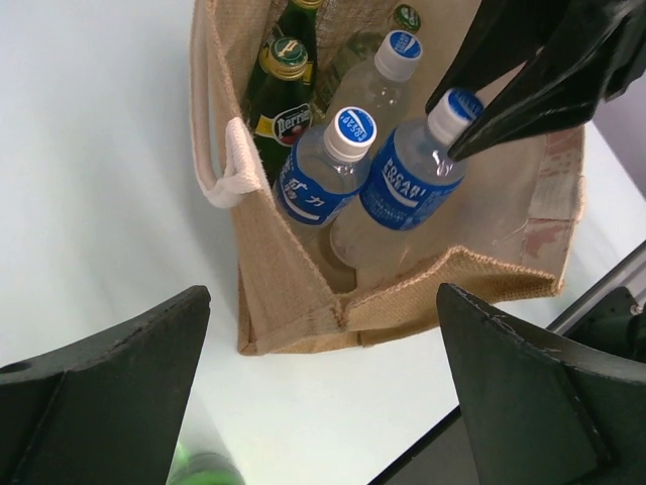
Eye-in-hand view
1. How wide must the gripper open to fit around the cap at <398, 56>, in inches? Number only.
1.2
